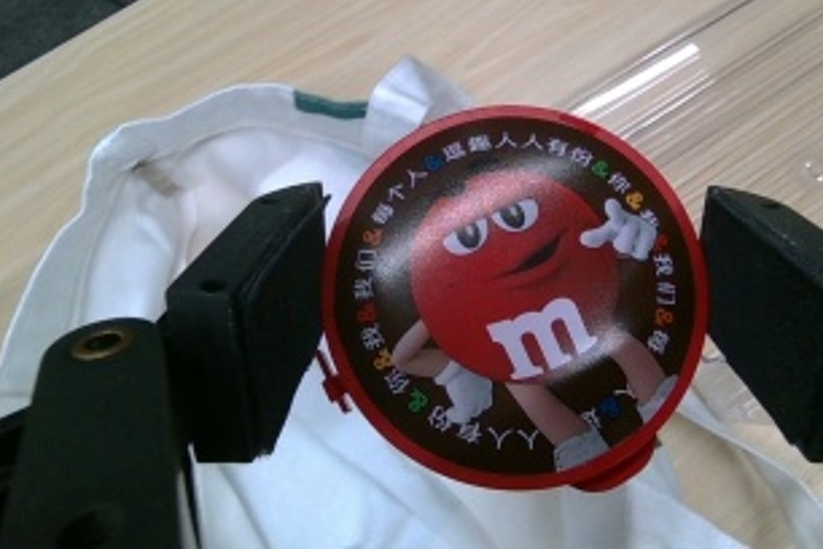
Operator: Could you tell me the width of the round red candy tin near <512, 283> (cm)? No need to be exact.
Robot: approx. 6 cm
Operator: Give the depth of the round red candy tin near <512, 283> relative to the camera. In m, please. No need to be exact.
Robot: approx. 0.09 m
